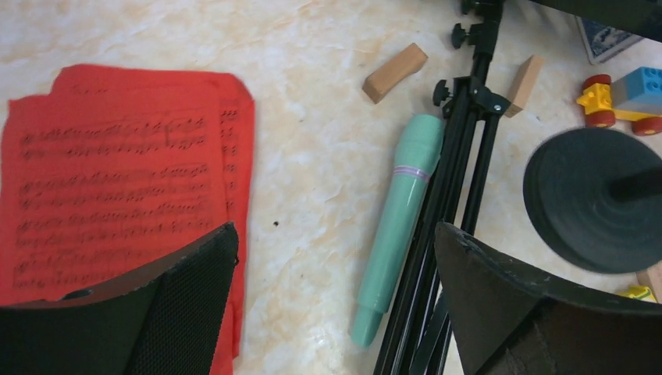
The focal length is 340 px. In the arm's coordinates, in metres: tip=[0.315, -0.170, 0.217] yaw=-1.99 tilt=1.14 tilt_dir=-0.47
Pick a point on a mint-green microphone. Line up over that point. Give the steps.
Mint-green microphone: at (419, 144)
Spot straight below the gripper: (314, 258)
Gap right in the image: about 0.099 m
Gap up in the image: about 0.109 m
Image right, in the arm's axes = (cos(yaw), sin(yaw)) = (cos(-1.99), sin(-1.99)) = (-0.407, -0.913)
Image up, in the arm's axes = (-sin(yaw), cos(yaw)) = (0.913, -0.407)
Move = gap right * image right + gap up * image up = 0.099 * (-0.407, -0.913) + 0.109 * (0.913, -0.407) = (0.059, -0.135) m
Target = tip + move = (0.315, -0.170) + (0.059, -0.135) = (0.374, -0.305) m
Length of the move = sqrt(0.059^2 + (-0.135)^2) = 0.147 m
Lined up before the move (within 0.02 m)? 0.147 >= 0.02, so no
